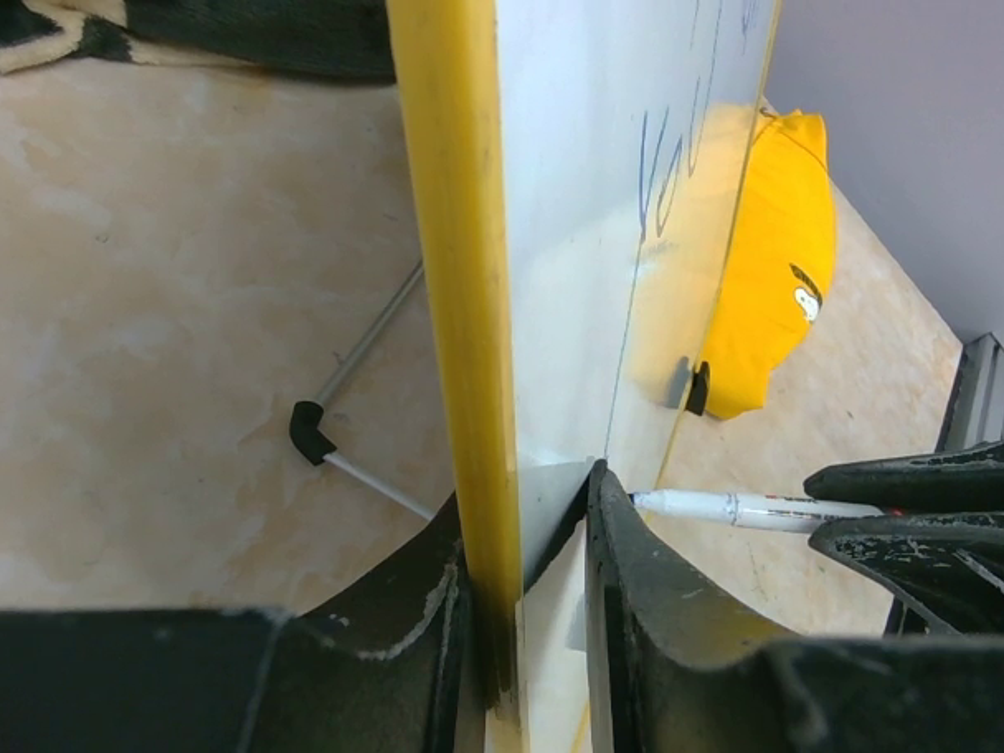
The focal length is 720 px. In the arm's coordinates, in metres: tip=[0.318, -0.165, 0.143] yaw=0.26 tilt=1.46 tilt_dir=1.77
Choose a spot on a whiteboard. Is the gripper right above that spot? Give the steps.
Whiteboard: at (629, 75)
Going straight down, the gripper lands at: (537, 489)
Error right in the picture ≈ -0.023 m, after correcting for the viewing angle (in raw pixels, the point is right of the landing spot)
Error up in the picture ≈ 0.033 m
Picture right, in the arm's axes = (cos(yaw), sin(yaw)) = (cos(0.26), sin(0.26)) = (0.966, 0.257)
Picture up, in the arm's axes = (-sin(yaw), cos(yaw)) = (-0.257, 0.966)
Move = error right × picture right + error up × picture up = -0.023 × (0.966, 0.257) + 0.033 × (-0.257, 0.966) = (-0.031, 0.026) m
Goal = tip + move = (0.318, -0.165) + (-0.031, 0.026) = (0.287, -0.139) m
Length of the move = √((-0.031)² + 0.026²) = 0.040 m
Lined up (within 0.02 m)? 0.040 ≥ 0.02, so no
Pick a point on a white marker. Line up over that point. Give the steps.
White marker: at (770, 512)
Going straight down, the gripper lands at: (537, 489)
Error right in the picture ≈ 0.082 m
Error up in the picture ≈ 0.016 m, after correcting for the viewing angle (in raw pixels, the point is below the landing spot)
Picture right, in the arm's axes = (cos(yaw), sin(yaw)) = (cos(0.26), sin(0.26)) = (0.966, 0.257)
Picture up, in the arm's axes = (-sin(yaw), cos(yaw)) = (-0.257, 0.966)
Move = error right × picture right + error up × picture up = 0.082 × (0.966, 0.257) + 0.016 × (-0.257, 0.966) = (0.075, 0.037) m
Goal = tip + move = (0.318, -0.165) + (0.075, 0.037) = (0.393, -0.128) m
Length of the move = √(0.075² + 0.037²) = 0.084 m
Already lined up (within 0.02 m)? 0.084 ≥ 0.02, so no
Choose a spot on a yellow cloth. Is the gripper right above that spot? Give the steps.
Yellow cloth: at (780, 265)
Going straight down, the gripper lands at: (537, 489)
Error right in the picture ≈ 0.246 m
Error up in the picture ≈ 0.268 m
Picture right, in the arm's axes = (cos(yaw), sin(yaw)) = (cos(0.26), sin(0.26)) = (0.966, 0.257)
Picture up, in the arm's axes = (-sin(yaw), cos(yaw)) = (-0.257, 0.966)
Move = error right × picture right + error up × picture up = 0.246 × (0.966, 0.257) + 0.268 × (-0.257, 0.966) = (0.169, 0.322) m
Goal = tip + move = (0.318, -0.165) + (0.169, 0.322) = (0.487, 0.157) m
Length of the move = √(0.169² + 0.322²) = 0.364 m
Lined up (within 0.02 m)? 0.364 ≥ 0.02, so no
